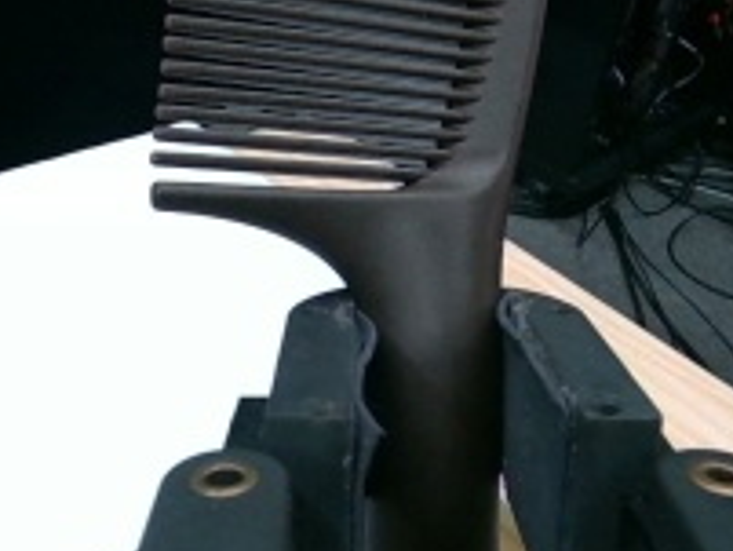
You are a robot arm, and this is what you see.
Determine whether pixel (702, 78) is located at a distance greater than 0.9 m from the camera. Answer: yep
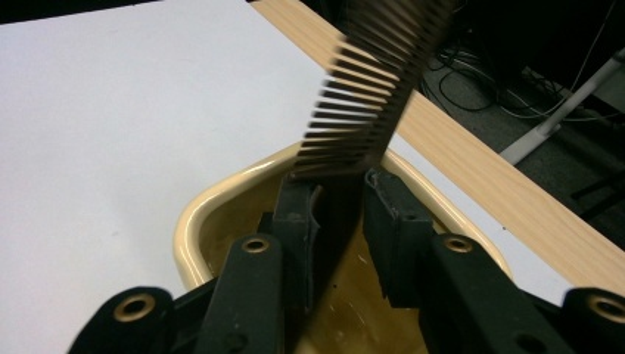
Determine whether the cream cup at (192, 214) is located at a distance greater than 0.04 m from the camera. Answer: yep
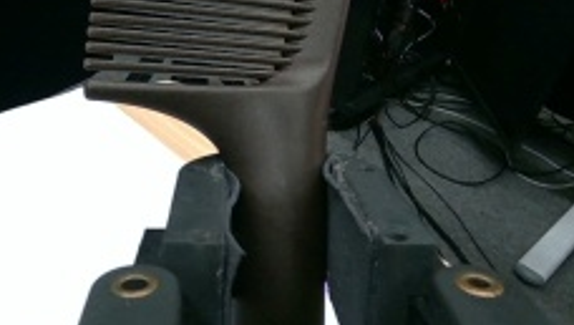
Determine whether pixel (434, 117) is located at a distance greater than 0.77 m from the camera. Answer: yep
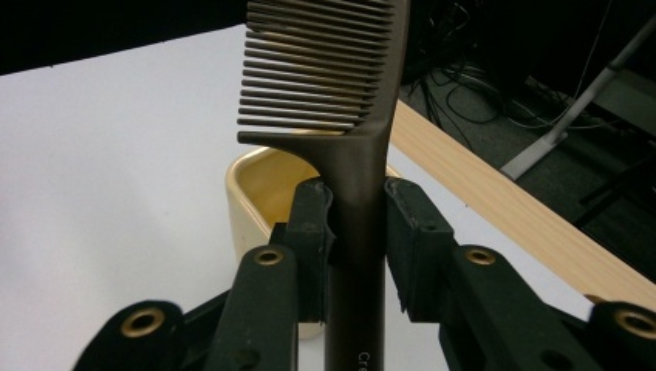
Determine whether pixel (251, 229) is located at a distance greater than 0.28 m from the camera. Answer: nope
